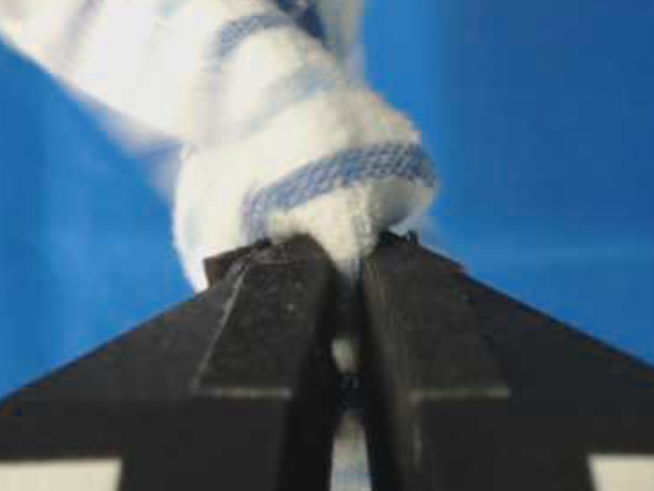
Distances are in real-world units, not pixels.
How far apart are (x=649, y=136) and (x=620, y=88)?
0.065 feet

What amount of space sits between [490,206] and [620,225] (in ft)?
0.154

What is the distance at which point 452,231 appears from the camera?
15.63 inches

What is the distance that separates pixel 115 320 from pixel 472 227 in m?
0.124

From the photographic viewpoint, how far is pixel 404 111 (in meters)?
0.398

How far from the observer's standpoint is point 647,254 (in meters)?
0.405

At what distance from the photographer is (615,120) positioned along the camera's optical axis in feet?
1.331

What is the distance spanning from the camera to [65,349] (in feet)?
1.250

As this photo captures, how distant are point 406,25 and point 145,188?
105 millimetres

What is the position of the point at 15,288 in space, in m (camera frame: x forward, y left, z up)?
(0.381, 0.102, -0.014)

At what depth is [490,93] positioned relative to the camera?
0.401 meters

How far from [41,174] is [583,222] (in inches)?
7.27

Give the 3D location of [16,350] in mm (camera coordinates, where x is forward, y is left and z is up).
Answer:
(379, 101, -34)

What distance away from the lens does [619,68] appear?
16.02 inches

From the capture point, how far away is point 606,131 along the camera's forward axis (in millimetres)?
405

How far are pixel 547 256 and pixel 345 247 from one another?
26.9 cm

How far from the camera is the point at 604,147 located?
40.5 centimetres

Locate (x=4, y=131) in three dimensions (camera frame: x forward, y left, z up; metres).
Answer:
(0.383, 0.106, 0.038)
